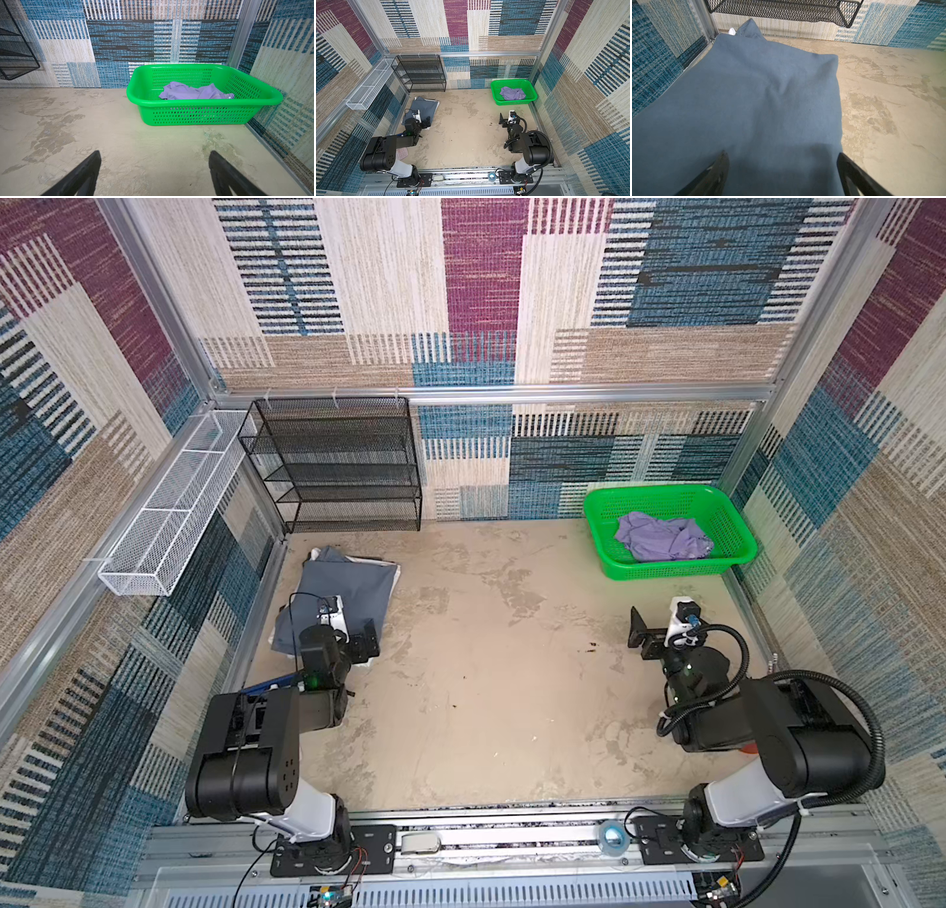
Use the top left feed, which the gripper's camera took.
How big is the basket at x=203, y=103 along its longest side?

35.4 cm.

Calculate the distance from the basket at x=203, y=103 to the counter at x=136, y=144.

17.3 cm.

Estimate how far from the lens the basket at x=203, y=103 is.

22.7 cm.

